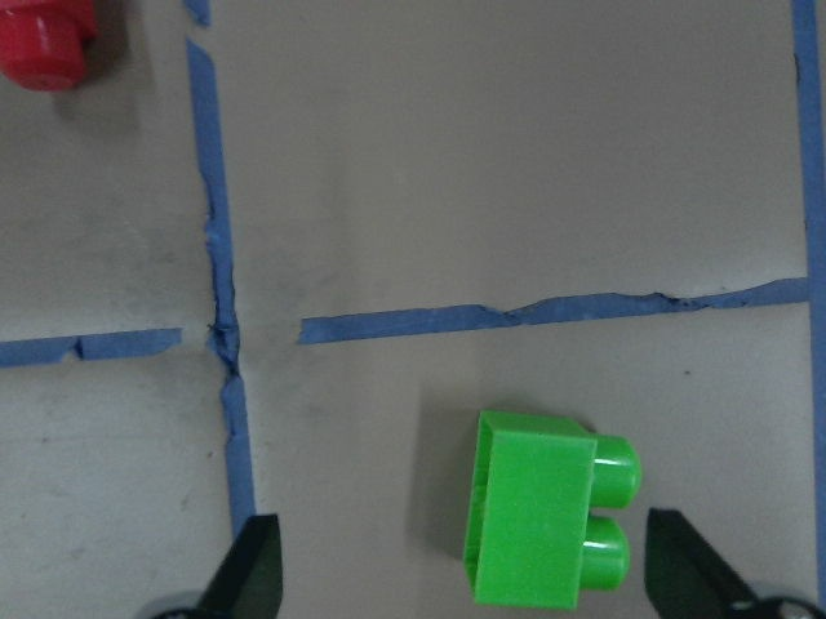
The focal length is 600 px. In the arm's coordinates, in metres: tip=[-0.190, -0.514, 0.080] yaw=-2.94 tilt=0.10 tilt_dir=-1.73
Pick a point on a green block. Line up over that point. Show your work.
Green block: at (537, 548)
Spot straight below the gripper: (439, 456)
Gap right in the picture: about 0.032 m
Gap up in the picture: about -0.026 m
Picture right, in the arm's axes = (cos(yaw), sin(yaw)) = (cos(-2.94), sin(-2.94)) = (-0.980, -0.200)
Picture up, in the arm's axes = (-sin(yaw), cos(yaw)) = (0.200, -0.980)
Move = gap right * picture right + gap up * picture up = 0.032 * (-0.980, -0.200) + (-0.026) * (0.200, -0.980) = (-0.037, 0.019) m
Target = tip + move = (-0.190, -0.514) + (-0.037, 0.019) = (-0.227, -0.495) m
Distance to move = sqrt((-0.037)^2 + 0.019^2) = 0.042 m
Lined up to begin with (within 0.02 m)? 0.042 >= 0.02, so no
